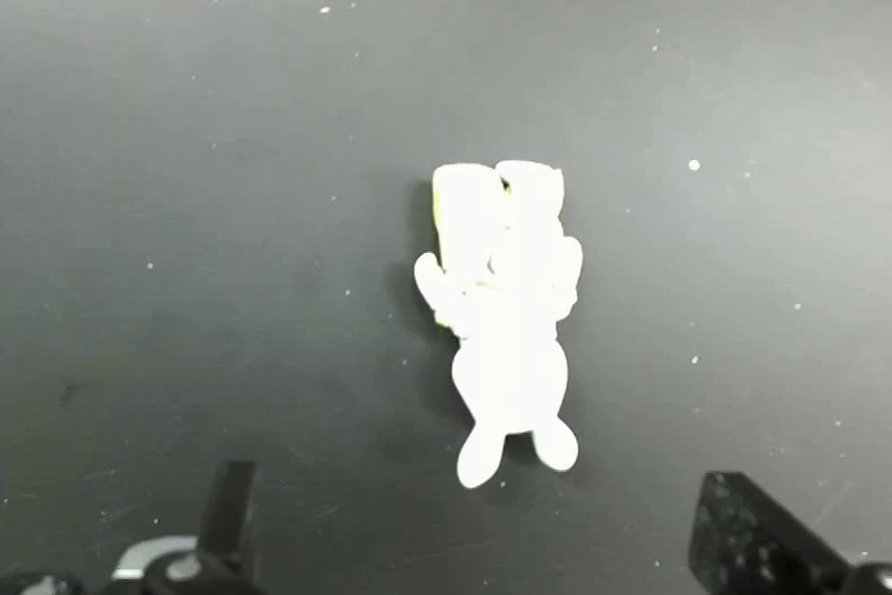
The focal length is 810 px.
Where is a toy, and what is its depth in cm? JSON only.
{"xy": [510, 333], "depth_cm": 23.8}
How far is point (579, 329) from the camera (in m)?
0.26
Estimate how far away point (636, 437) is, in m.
0.27
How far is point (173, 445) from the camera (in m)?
0.28
